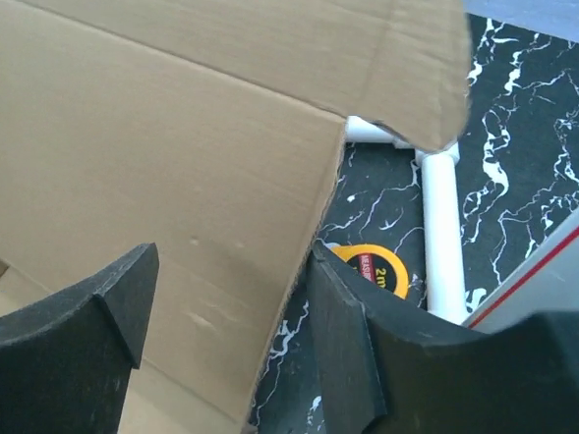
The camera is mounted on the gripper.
If the camera panned right, would the box located at (110, 102)'s distance from the centre of the view grow?
Yes

Suppose the arm on whichever side of the frame is closer handles the box located at (110, 102). Is that the left-side arm?
Yes

If the gripper moved a little to the right in this view, would it get closer to the tape measure?
Yes

